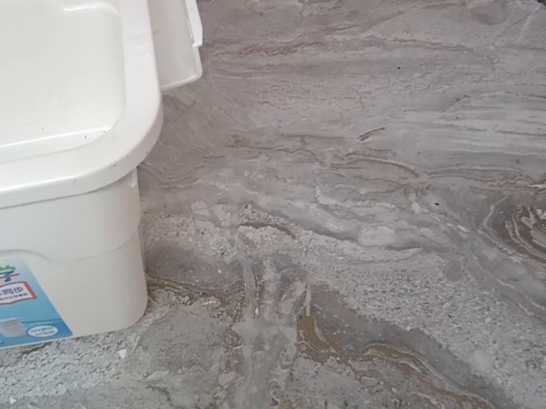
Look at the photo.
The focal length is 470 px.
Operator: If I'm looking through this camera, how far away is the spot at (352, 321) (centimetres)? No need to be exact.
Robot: roughly 32 cm
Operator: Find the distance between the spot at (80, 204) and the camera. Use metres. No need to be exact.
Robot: roughly 0.17 m
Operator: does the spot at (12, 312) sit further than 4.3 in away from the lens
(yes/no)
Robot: yes
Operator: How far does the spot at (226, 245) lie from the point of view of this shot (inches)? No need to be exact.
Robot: roughly 13 in
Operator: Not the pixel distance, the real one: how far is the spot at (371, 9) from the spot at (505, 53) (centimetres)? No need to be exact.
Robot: roughly 12 cm
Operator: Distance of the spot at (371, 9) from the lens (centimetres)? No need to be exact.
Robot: roughly 51 cm
